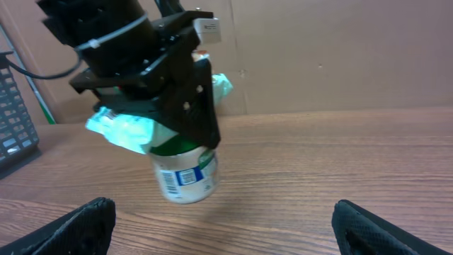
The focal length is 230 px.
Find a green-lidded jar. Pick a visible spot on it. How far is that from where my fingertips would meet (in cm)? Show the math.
Where the fingertips would meet: pixel (224, 210), depth: about 9.5 cm
Green-lidded jar: pixel (185, 160), depth: about 20.1 cm
Forward = object depth - fingertip depth = 20.1 - 9.5 = 10.6 cm
Right of the fingertips: about -3.4 cm
Down from the fingertips: about -0.5 cm
Total distance = sqrt(forward^2 + right^2 + down^2) = sqrt(10.6^2 + (-3.4)^2 + (-0.5)^2) = 11.1 cm
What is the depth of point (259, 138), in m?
0.517
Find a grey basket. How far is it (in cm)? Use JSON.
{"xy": [19, 140], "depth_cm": 58.7}
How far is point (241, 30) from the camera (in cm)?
55.7
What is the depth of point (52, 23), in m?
0.139
